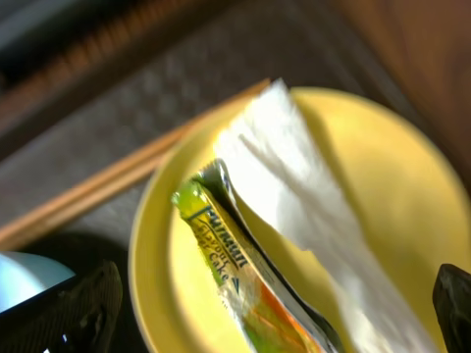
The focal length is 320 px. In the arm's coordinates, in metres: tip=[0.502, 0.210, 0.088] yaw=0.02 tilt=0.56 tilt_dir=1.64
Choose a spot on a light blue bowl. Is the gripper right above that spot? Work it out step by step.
Light blue bowl: at (6, 277)
Spot straight below the gripper: (278, 255)
Gap right in the image ≈ -0.162 m
Gap up in the image ≈ -0.016 m
Image right, in the arm's axes = (cos(yaw), sin(yaw)) = (cos(0.02), sin(0.02)) = (1.000, 0.020)
Image up, in the arm's axes = (-sin(yaw), cos(yaw)) = (-0.020, 1.000)
Move = gap right × image right + gap up × image up = -0.162 × (1.000, 0.020) + (-0.016) × (-0.020, 1.000) = (-0.162, -0.019) m
Goal = tip + move = (0.502, 0.210) + (-0.162, -0.019) = (0.340, 0.191) m
Distance to move = √((-0.162)² + (-0.019)²) = 0.163 m
Lined up (within 0.02 m)? 0.163 ≥ 0.02, so no
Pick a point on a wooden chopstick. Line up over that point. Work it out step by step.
Wooden chopstick: at (134, 167)
Spot straight below the gripper: (278, 255)
Gap right in the image ≈ -0.086 m
Gap up in the image ≈ 0.051 m
Image right, in the arm's axes = (cos(yaw), sin(yaw)) = (cos(0.02), sin(0.02)) = (1.000, 0.020)
Image up, in the arm's axes = (-sin(yaw), cos(yaw)) = (-0.020, 1.000)
Move = gap right × image right + gap up × image up = -0.086 × (1.000, 0.020) + 0.051 × (-0.020, 1.000) = (-0.087, 0.049) m
Goal = tip + move = (0.502, 0.210) + (-0.087, 0.049) = (0.415, 0.259) m
Distance to move = √((-0.087)² + 0.049²) = 0.100 m
Already lined up (within 0.02 m)? 0.100 ≥ 0.02, so no
